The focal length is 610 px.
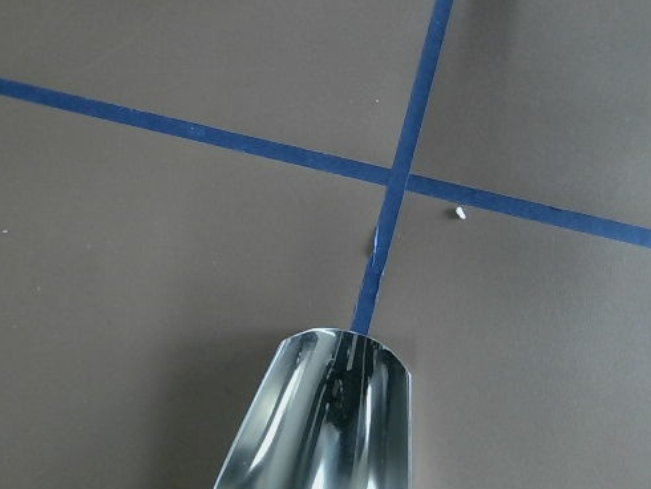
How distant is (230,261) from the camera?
1.147 ft

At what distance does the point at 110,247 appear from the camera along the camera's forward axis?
1.171ft

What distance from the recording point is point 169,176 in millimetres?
359

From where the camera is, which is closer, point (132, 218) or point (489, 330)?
point (489, 330)

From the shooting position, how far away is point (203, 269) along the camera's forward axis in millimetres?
350

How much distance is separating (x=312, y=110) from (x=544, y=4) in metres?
0.14

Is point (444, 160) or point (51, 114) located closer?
point (444, 160)

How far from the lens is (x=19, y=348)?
0.35m

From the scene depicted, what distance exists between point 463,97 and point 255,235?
0.464 ft

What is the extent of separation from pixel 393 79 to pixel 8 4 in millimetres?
239

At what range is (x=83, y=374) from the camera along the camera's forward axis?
0.35 meters

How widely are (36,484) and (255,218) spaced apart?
19.3 centimetres

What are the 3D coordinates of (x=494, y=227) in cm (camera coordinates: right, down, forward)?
(9.4, -0.9, 33.9)

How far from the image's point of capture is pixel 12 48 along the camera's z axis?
1.240 ft

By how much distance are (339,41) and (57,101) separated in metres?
0.17

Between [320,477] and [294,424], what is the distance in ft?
0.10

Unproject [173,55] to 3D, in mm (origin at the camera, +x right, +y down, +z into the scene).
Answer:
(-90, -112, 368)

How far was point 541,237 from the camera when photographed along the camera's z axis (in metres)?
0.34

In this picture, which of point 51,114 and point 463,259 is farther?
point 51,114

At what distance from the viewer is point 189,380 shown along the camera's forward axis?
0.34m

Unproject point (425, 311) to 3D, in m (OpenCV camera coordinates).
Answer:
(0.055, 0.037, 0.336)
